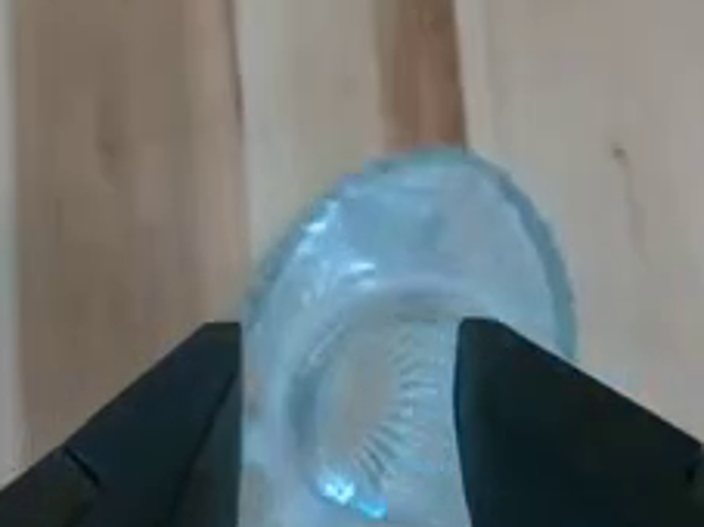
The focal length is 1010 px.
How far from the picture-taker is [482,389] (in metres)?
0.097

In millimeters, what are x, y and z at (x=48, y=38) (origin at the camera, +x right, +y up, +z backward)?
(-59, 44, -189)

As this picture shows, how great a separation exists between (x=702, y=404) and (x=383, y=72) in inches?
3.53

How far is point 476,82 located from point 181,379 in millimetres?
130

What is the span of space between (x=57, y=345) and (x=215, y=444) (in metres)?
0.114

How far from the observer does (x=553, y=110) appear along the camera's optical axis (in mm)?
204

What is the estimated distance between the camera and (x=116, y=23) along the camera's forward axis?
191mm

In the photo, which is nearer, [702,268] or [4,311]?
[4,311]

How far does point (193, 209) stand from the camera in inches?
7.49

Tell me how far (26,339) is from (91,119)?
43 millimetres

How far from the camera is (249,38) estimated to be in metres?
0.195

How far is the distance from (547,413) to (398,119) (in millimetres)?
121

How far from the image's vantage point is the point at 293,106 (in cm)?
19.5

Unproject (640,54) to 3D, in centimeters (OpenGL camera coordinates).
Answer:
(5.9, 4.3, -20.8)

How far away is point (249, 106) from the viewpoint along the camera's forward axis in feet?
0.636

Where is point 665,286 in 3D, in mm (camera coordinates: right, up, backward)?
(61, -4, -204)

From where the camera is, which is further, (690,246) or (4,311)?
(690,246)

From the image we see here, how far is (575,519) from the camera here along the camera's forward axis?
3.10 inches

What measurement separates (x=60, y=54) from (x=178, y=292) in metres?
0.052

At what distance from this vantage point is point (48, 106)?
0.187 meters
